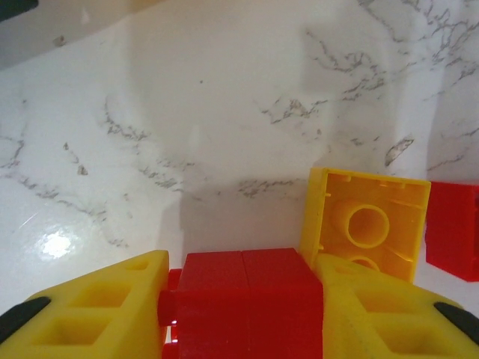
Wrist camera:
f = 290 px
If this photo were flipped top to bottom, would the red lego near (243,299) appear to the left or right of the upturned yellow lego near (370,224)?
left
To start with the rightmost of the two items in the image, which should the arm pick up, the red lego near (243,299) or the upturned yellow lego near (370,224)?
the upturned yellow lego
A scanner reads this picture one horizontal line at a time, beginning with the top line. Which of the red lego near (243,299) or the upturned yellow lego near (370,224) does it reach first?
the upturned yellow lego
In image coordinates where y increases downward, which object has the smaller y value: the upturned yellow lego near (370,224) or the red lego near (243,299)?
the upturned yellow lego
